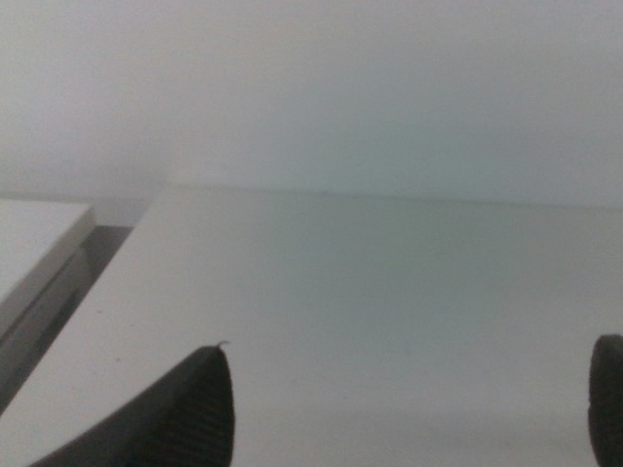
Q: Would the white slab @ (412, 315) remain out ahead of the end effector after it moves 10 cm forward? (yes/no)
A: Yes
